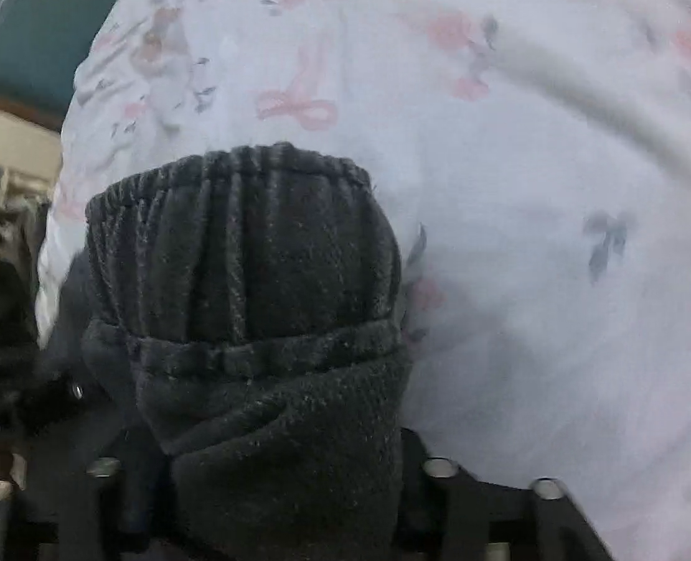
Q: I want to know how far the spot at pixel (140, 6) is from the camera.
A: Looks like 0.269 meters.
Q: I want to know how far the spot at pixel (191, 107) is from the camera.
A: Looks like 0.197 meters.
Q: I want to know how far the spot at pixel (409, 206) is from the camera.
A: Looks like 0.123 meters.
